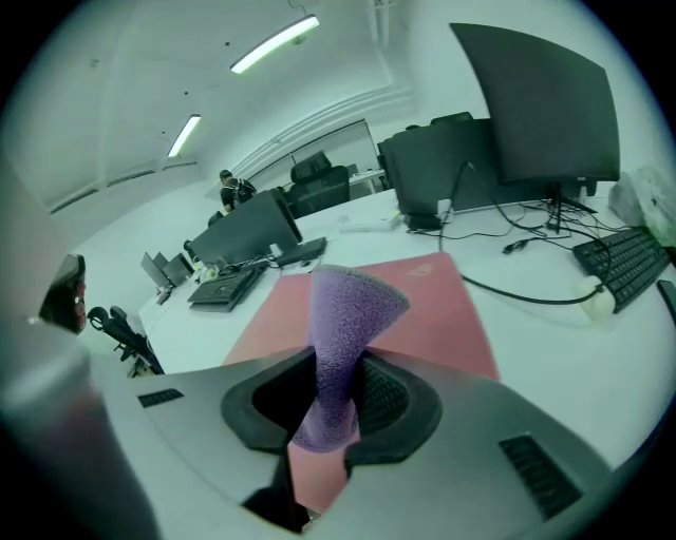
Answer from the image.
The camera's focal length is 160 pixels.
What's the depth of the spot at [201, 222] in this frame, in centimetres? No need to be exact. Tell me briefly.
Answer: From the lens, the spot at [201, 222] is about 331 cm away.
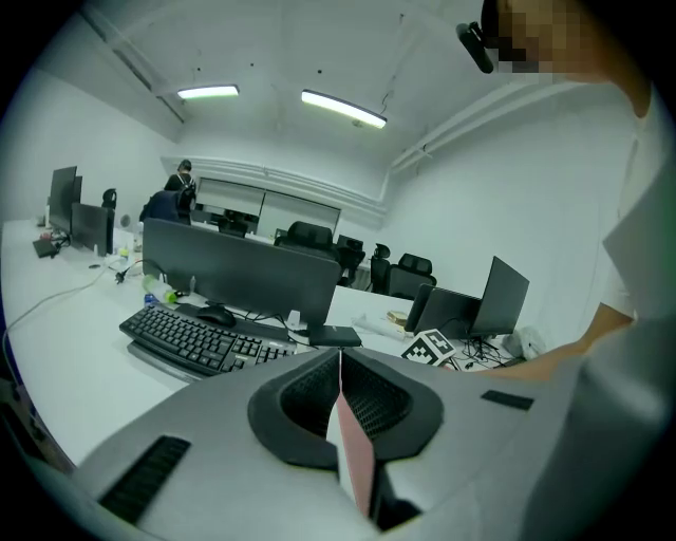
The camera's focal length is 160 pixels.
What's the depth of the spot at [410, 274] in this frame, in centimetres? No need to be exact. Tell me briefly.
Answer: From the lens, the spot at [410, 274] is about 159 cm away.
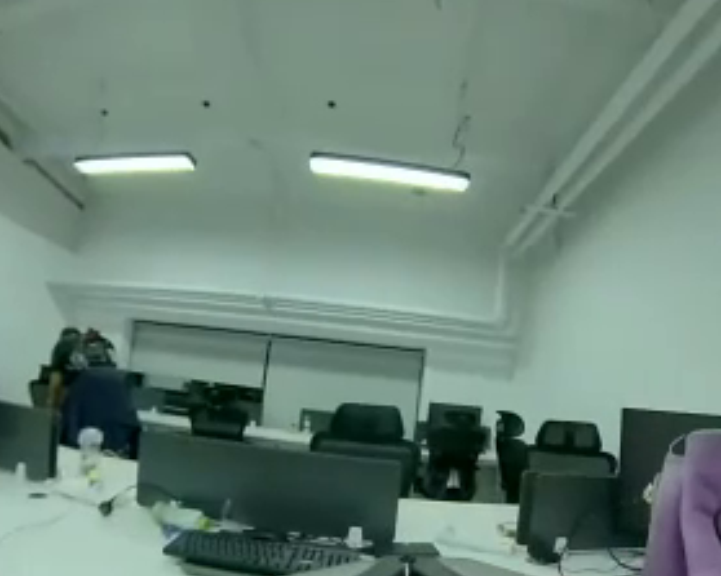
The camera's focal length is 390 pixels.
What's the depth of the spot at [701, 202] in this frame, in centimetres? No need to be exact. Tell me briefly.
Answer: From the lens, the spot at [701, 202] is about 162 cm away.
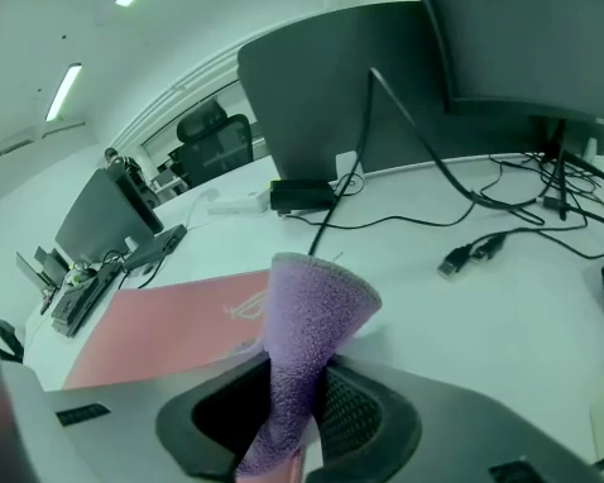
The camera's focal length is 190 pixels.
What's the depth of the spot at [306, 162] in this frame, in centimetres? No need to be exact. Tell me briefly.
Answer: From the lens, the spot at [306, 162] is about 30 cm away.
